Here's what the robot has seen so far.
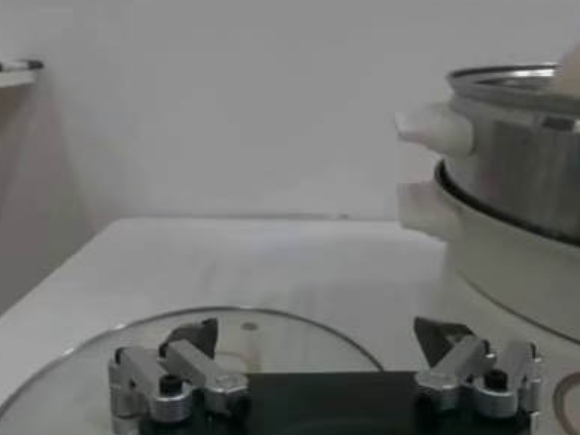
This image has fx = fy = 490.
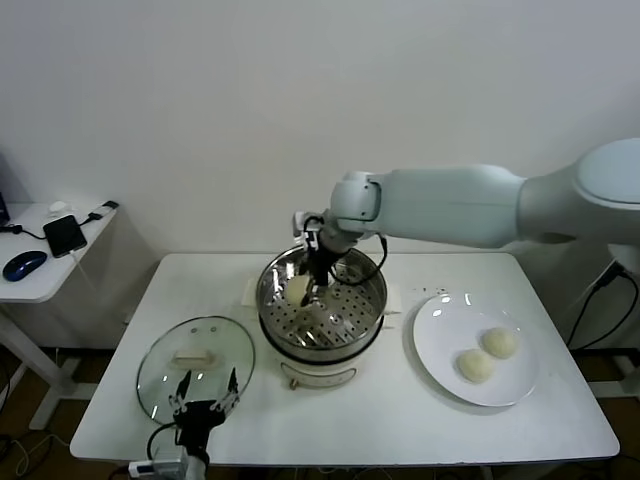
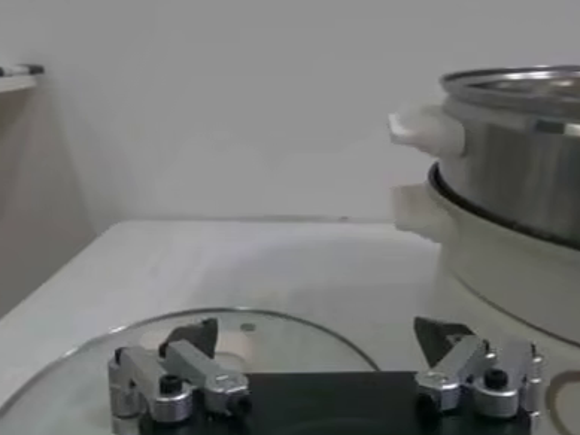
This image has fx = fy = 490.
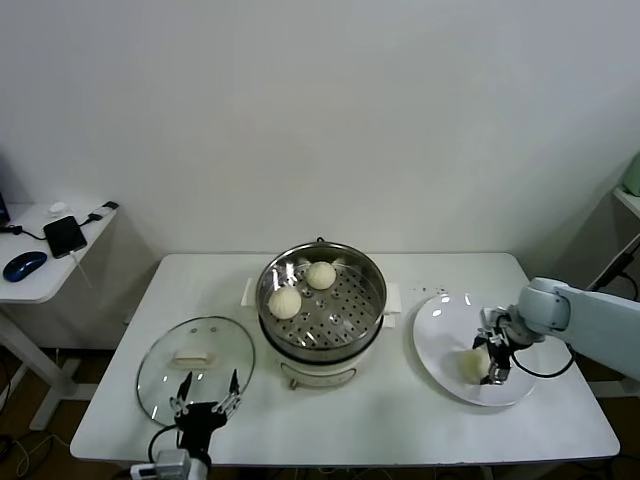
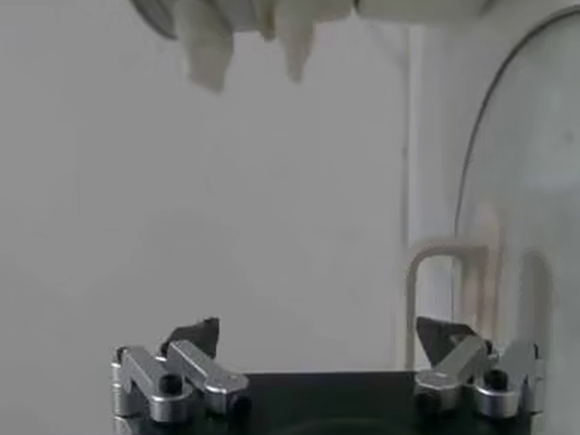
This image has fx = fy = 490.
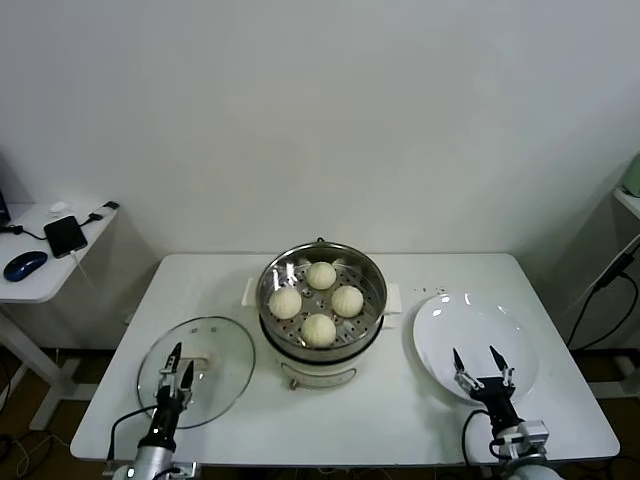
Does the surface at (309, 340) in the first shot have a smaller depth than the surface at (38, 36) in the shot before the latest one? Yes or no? Yes
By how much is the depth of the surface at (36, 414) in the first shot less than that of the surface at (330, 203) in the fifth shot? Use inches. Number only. 11.2
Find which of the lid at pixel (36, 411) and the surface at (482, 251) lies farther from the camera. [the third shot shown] lid at pixel (36, 411)
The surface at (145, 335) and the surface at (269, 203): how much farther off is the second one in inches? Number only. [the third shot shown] 10.1
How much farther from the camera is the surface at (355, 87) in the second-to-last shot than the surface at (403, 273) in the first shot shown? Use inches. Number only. 3.2
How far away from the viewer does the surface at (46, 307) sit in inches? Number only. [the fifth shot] 26.3
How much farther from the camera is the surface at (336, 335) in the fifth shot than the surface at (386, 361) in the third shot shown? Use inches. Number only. 9.6
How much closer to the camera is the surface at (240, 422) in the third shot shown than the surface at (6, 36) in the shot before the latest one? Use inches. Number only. 19.2
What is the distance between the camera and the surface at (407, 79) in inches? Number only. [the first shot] 24.1
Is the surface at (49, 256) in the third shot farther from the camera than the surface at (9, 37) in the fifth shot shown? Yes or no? Yes
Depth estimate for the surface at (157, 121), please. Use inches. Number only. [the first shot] 26.2
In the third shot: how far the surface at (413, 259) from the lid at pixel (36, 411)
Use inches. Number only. 15.8
